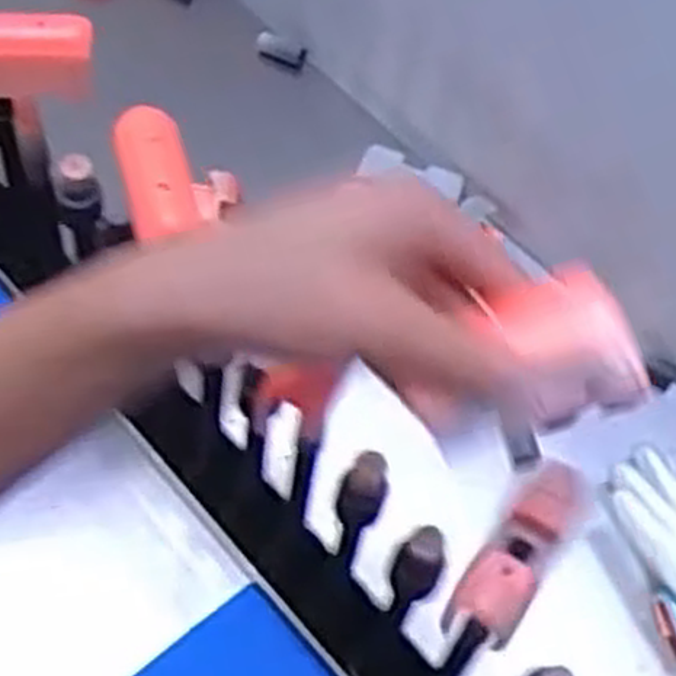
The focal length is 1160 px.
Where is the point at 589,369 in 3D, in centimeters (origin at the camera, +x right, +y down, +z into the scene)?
(8.6, 1.1, 40.4)

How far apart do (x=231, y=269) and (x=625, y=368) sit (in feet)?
0.457

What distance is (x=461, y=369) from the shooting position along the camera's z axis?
15.42 inches

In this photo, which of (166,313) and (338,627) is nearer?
(166,313)

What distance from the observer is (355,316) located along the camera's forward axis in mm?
382

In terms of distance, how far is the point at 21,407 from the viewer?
1.304 feet

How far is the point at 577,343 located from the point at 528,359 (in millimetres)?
18

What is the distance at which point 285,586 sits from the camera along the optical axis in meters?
0.691

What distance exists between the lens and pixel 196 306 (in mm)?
385

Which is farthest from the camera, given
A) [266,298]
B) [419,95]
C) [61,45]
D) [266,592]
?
[419,95]

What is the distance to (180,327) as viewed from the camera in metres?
0.384

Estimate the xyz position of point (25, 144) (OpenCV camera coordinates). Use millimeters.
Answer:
(-168, -104, 614)

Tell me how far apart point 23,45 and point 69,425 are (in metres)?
0.234

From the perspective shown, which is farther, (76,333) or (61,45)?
(61,45)

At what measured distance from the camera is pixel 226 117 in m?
0.963

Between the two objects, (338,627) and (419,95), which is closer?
(338,627)

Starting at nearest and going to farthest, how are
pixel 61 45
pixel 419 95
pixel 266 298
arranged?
pixel 266 298 → pixel 61 45 → pixel 419 95

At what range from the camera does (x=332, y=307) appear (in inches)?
15.03

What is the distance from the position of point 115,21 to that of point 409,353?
658mm

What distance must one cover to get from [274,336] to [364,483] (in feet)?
0.577

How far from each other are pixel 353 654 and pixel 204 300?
1.170ft

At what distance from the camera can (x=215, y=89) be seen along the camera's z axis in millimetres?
953

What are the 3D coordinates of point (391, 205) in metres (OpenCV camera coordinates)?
(0.018, -0.045, 0.391)
